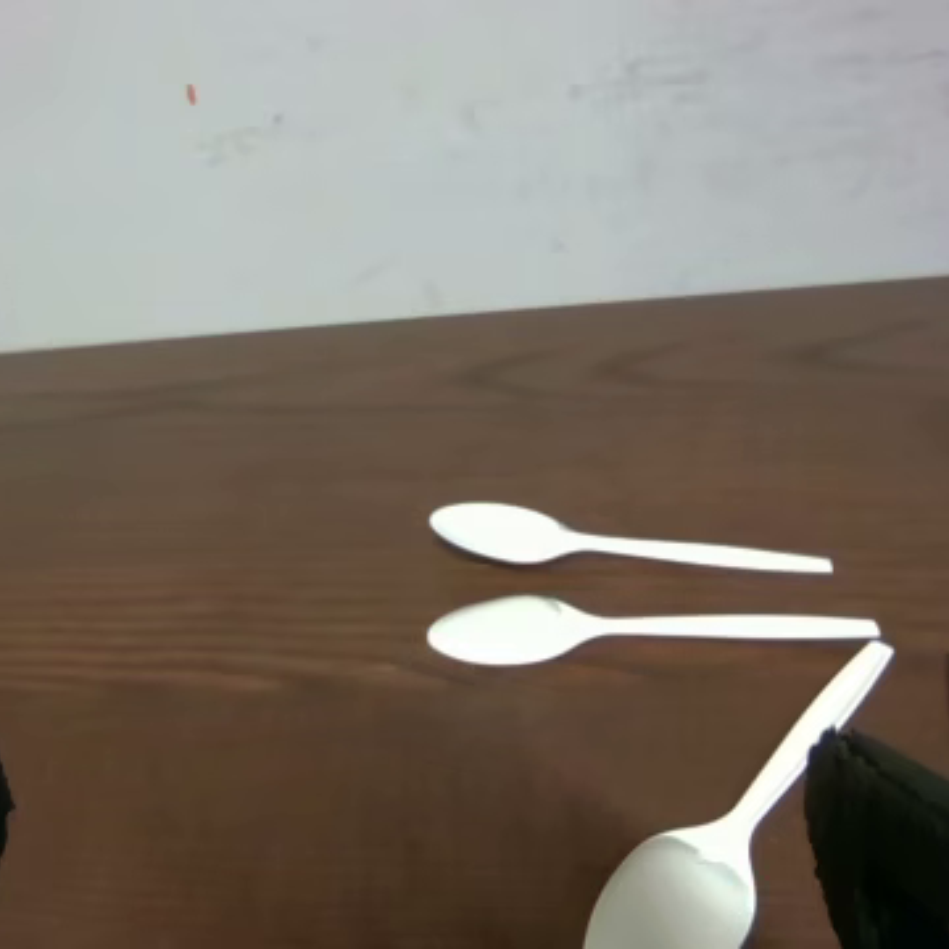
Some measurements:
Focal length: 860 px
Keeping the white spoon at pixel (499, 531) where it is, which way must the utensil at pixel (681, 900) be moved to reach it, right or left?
Left

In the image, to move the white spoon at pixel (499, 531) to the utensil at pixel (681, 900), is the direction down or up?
Down

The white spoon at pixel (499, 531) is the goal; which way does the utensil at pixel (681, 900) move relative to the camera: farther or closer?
Farther

